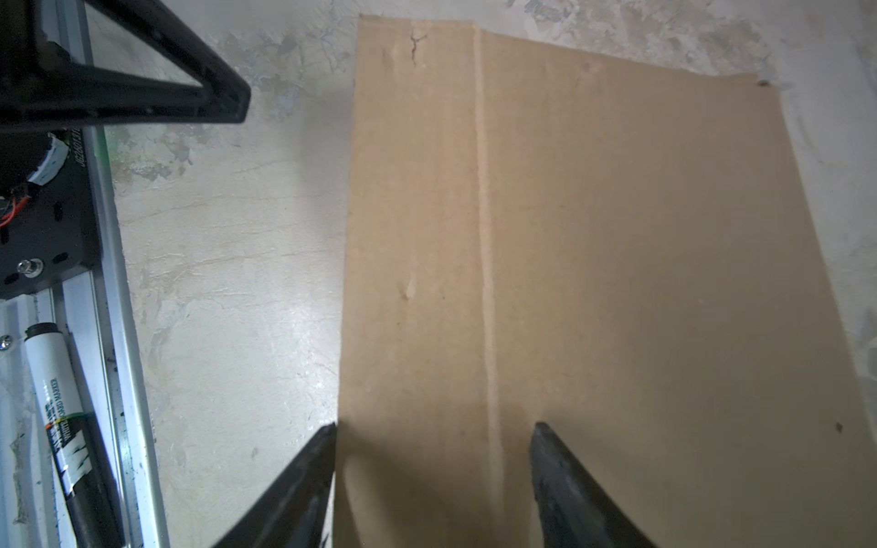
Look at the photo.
Which direction, left or right, aligns the end effector with the cardboard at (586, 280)? Answer: It's right for the cardboard.
Tell me whether the hand should shift up or down, as the wrist camera sees it, to point at the cardboard. Answer: Shift up.
From the tips of the fingers, how far forward along the approach axis is the cardboard? Measure in millimetres. No need to be exact. Answer: 38mm forward.
